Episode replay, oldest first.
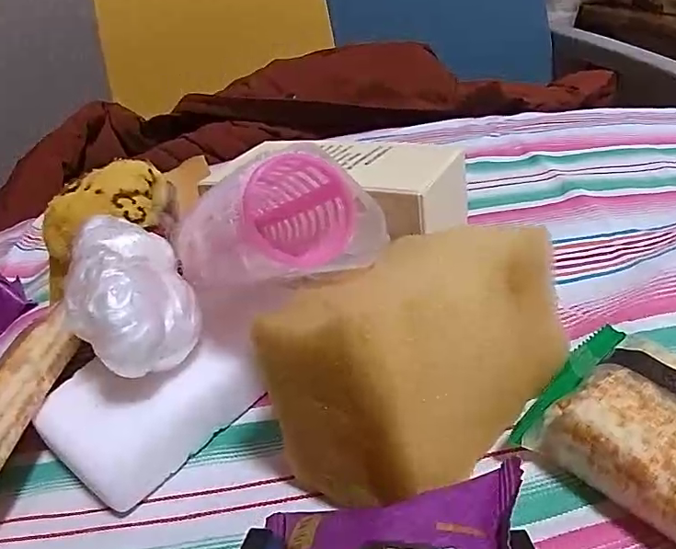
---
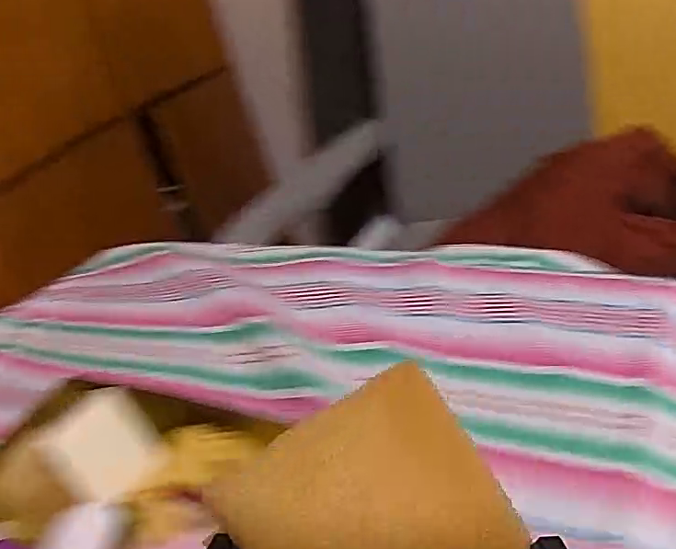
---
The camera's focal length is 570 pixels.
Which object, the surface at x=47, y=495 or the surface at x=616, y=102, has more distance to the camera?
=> the surface at x=616, y=102
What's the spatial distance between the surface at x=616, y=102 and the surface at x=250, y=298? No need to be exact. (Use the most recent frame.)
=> 64 cm
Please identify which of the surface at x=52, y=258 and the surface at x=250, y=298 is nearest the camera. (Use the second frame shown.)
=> the surface at x=250, y=298
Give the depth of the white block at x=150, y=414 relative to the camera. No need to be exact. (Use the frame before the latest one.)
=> 16 cm
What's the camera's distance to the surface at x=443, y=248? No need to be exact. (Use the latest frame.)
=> 54 cm
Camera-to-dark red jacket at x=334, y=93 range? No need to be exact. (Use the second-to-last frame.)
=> 52 cm
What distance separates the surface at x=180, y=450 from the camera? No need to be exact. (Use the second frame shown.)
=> 27 cm
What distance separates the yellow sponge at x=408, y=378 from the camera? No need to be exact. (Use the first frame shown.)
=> 12 cm
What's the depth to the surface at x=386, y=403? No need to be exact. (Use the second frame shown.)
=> 12 cm
